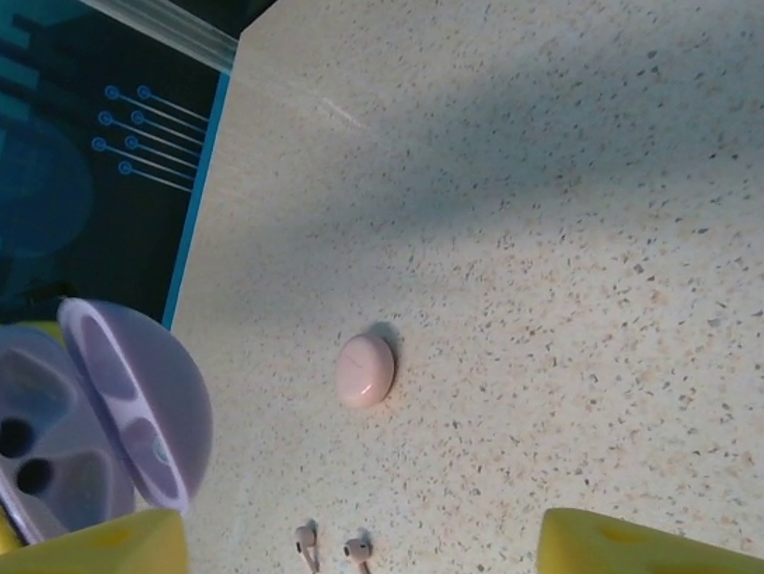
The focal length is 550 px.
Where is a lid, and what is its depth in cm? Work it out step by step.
Pixel: (147, 410)
Endpoints: (107, 303), (196, 491)
Apparent size = sqrt((196 - 107)^2 + (491 - 303)^2) = 208 px
Physical size ≈ 4.1 cm
Distance from the camera = focal length * physical size / apparent size = 550 * 4.1 / 208 = 10.8 cm
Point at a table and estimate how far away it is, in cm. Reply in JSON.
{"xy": [575, 201], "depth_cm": 27.5}
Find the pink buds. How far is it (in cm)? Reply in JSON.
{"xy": [360, 556], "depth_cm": 33.3}
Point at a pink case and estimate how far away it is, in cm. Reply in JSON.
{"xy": [367, 372], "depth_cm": 34.9}
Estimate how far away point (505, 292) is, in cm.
29.8
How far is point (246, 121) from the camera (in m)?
0.671
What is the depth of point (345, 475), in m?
0.374
